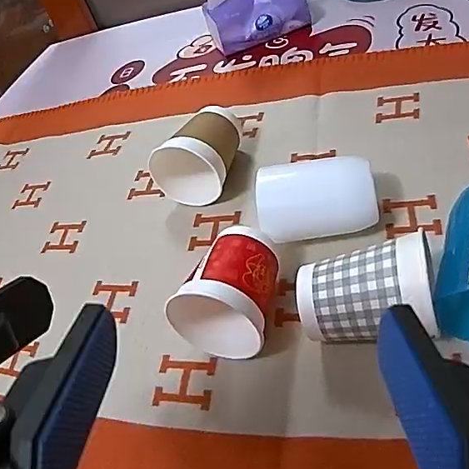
Input: Which of the brown paper cup at (192, 164) or the red paper cup at (237, 281) would a wiper moving upward from the image's bottom border reach sooner?
a) the brown paper cup
b) the red paper cup
Output: b)
Input: Imagine looking back at the camera from the far side of the scene. Would the brown paper cup at (192, 164) be on your left or right compared to the white plastic cup at (316, 197)?
a) right
b) left
Output: a)
Input: Printing this photo line by line beginning at the top, would the white plastic cup at (316, 197) start printing earlier than the red paper cup at (237, 281)?
a) yes
b) no
Output: a)
Input: Suppose the brown paper cup at (192, 164) is dragged straight away from the white plastic cup at (316, 197). Which way does it move in the camera's view, left or right?
a) left
b) right
Output: a)
